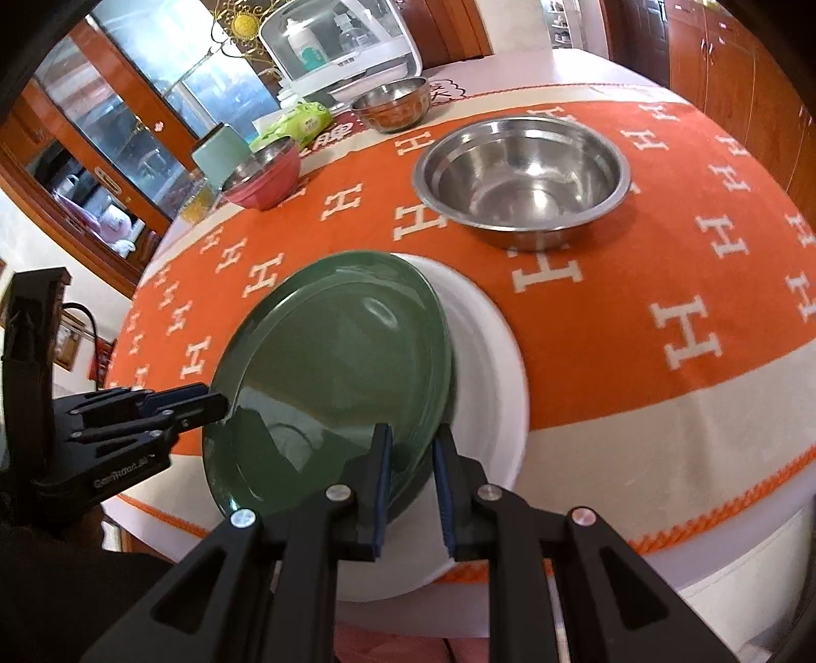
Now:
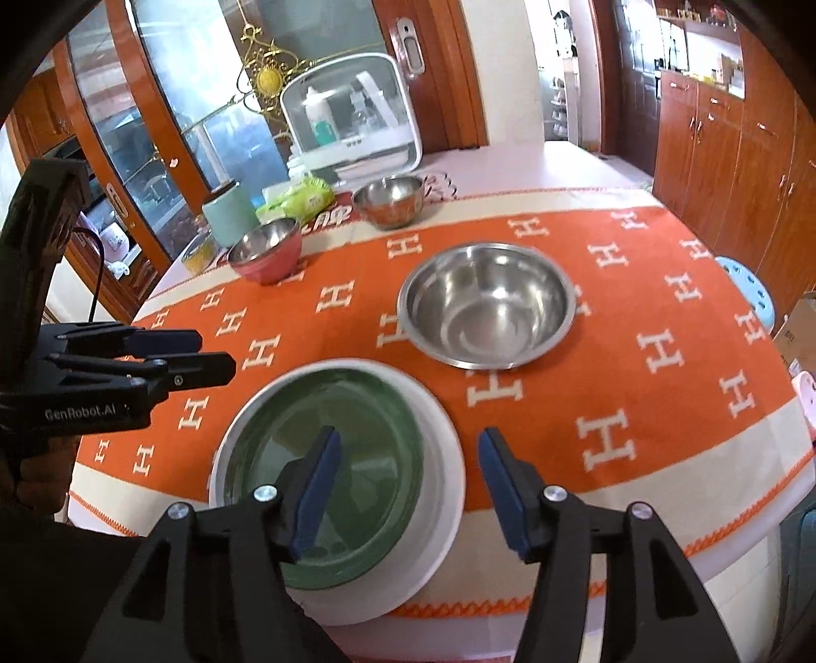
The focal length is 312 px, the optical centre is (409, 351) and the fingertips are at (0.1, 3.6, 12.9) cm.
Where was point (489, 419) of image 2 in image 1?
[545, 306]
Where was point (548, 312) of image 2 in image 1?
[594, 181]
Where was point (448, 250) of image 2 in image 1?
[466, 127]
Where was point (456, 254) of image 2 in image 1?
[479, 129]
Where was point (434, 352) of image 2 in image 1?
[464, 219]
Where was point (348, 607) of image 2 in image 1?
[378, 575]
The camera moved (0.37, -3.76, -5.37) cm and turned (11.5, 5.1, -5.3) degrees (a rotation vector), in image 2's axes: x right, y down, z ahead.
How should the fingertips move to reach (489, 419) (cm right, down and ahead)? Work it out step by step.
In image 1: (545, 306)
Lens distortion: too large to triangulate
Depth by eye ≈ 23.6 cm
Right of the camera ≈ 6.3 cm
Down from the camera ≈ 5.4 cm
From the fingertips = (right, down, depth) - fingertips = (6.3, 5.4, 23.6) - (0.1, 3.6, 12.9) = (6.2, 1.8, 10.7) cm
Would closing now pinch that exact spot? no
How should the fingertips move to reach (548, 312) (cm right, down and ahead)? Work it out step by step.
In image 1: (594, 181)
Lens distortion: too large to triangulate
Depth by eye ≈ 25.6 cm
Right of the camera ≈ 12.4 cm
Down from the camera ≈ -3.5 cm
From the fingertips = (right, down, depth) - fingertips = (12.4, -3.5, 25.6) - (0.1, 3.6, 12.9) = (12.3, -7.1, 12.7) cm
Would closing now pinch that exact spot? no
